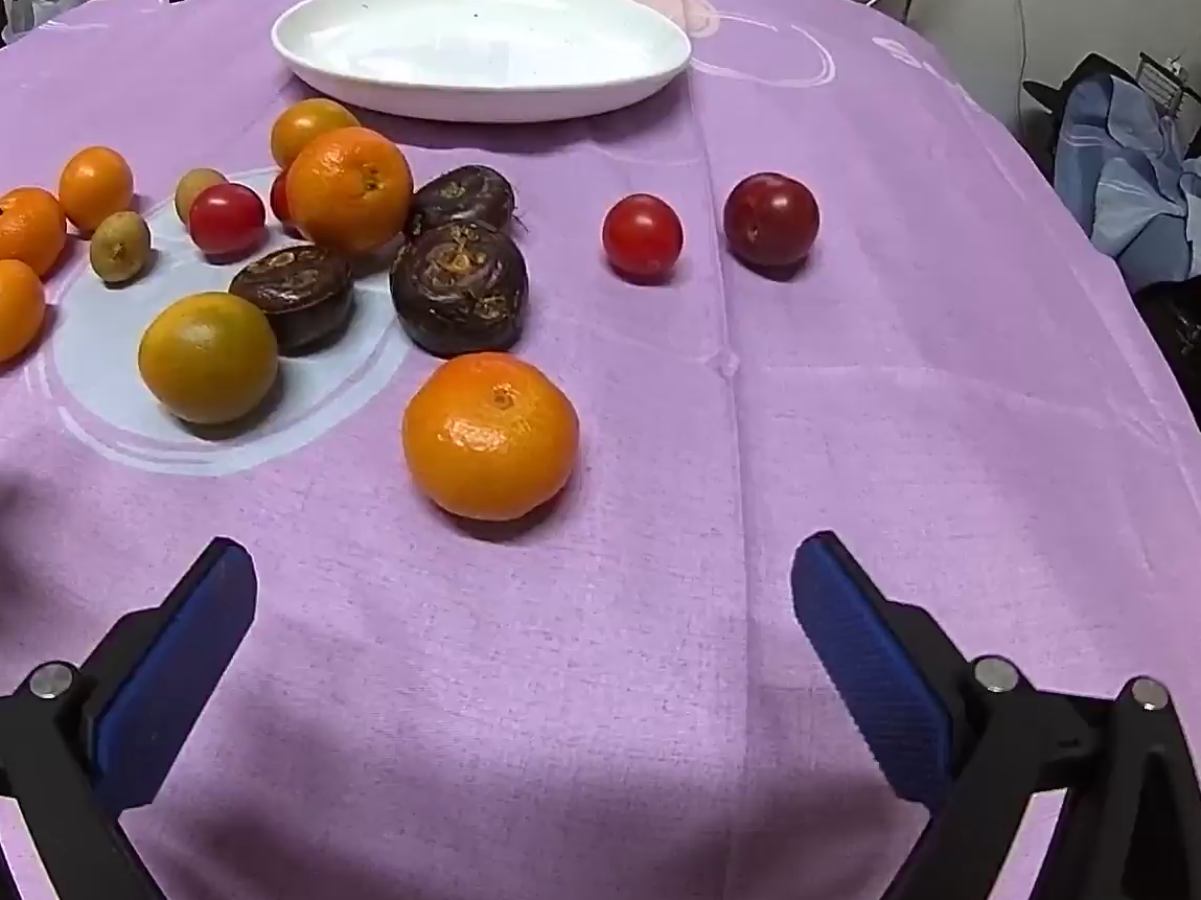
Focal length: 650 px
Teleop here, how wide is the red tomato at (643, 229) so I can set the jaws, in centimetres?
2.9 cm.
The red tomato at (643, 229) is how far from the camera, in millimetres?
226 mm.
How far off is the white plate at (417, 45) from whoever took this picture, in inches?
15.4 in.
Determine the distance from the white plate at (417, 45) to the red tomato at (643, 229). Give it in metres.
0.259 m.
